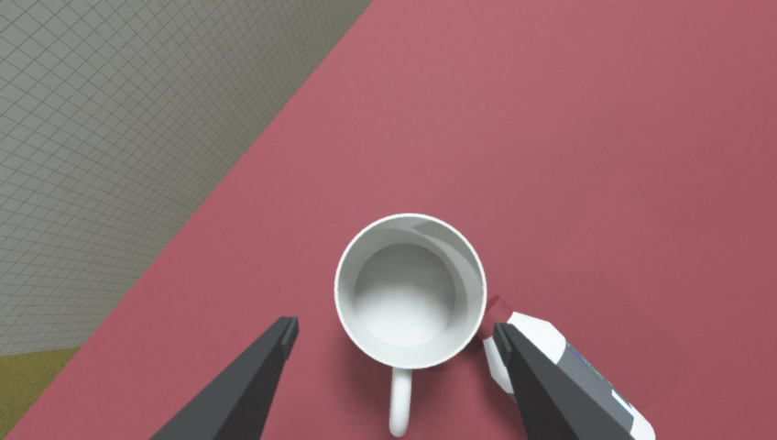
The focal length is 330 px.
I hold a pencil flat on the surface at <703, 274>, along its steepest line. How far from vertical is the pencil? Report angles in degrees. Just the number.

90

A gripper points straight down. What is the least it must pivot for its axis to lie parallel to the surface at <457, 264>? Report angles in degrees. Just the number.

1

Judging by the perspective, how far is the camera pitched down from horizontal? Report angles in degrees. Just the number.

75

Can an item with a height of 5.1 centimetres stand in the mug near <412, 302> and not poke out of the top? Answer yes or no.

yes

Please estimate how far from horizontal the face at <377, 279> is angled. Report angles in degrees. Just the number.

0

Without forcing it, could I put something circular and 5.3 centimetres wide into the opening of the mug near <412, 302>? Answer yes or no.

yes

